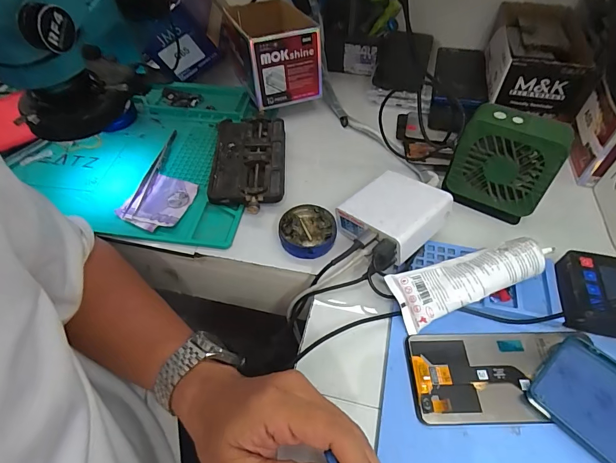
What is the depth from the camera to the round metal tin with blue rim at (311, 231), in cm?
41.2
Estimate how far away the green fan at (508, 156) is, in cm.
40.0
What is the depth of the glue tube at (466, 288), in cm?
34.6
